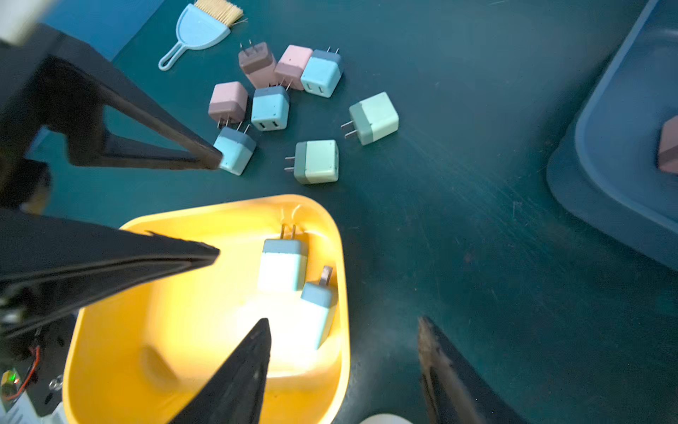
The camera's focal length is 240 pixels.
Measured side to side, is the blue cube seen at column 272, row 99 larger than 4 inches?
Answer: Nope.
